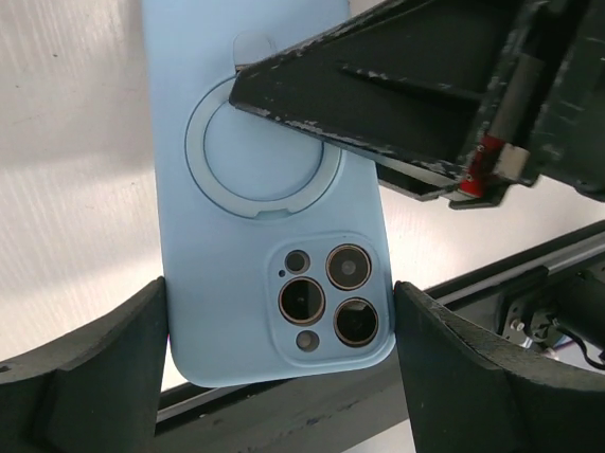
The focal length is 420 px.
The z-distance from the camera to the spot at pixel (480, 149) is 0.13 meters.
The spot at pixel (558, 248) and the spot at pixel (63, 169) differ in depth, and the closer of them is the spot at pixel (63, 169).
The scene depth at the spot at pixel (597, 167) is 0.14 meters.
The spot at pixel (488, 182) has a depth from the camera of 0.14 meters.
The 3D distance between the spot at pixel (558, 248) and the spot at pixel (63, 169) comes to 0.45 meters.
Looking through the camera, the spot at pixel (439, 71) is about 0.13 meters away.
